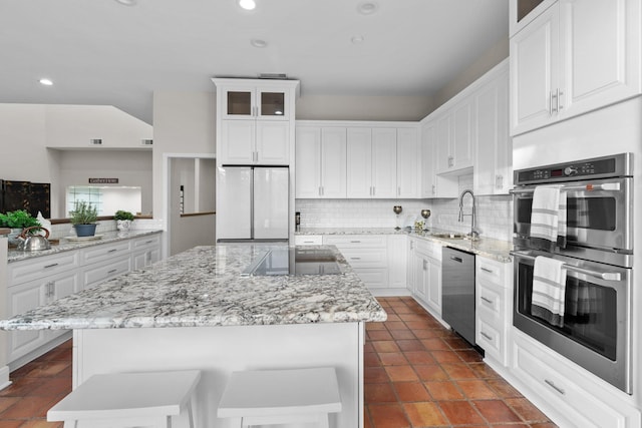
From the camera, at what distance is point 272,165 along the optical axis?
405 cm

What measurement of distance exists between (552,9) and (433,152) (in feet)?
7.59

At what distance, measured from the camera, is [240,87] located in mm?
4012

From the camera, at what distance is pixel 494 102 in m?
2.74

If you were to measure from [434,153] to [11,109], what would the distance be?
925 centimetres

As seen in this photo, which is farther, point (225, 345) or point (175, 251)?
point (175, 251)

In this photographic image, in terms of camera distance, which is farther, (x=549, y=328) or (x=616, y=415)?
(x=549, y=328)

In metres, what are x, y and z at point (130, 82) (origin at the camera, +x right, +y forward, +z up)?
(-2.46, 4.21, 1.70)

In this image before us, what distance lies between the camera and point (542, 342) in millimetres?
1845

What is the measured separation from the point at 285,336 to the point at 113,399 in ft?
1.79

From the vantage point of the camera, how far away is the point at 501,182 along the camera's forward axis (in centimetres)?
266

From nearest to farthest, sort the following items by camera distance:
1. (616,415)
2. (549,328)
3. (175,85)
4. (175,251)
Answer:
(616,415) < (549,328) < (175,85) < (175,251)

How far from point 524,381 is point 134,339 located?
2180 millimetres

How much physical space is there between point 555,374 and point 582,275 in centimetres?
60

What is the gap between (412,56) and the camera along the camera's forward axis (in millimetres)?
3520

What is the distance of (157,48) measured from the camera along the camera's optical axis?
332cm

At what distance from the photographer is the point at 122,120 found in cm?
786

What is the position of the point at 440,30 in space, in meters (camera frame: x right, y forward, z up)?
(1.10, 2.99, 1.68)

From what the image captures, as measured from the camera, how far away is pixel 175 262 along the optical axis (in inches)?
73.9

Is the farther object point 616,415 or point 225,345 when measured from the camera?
point 616,415

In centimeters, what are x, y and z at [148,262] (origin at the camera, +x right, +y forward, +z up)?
(-228, 432, -64)

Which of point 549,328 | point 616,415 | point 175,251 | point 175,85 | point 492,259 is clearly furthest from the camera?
point 175,251

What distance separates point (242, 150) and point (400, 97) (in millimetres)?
2505
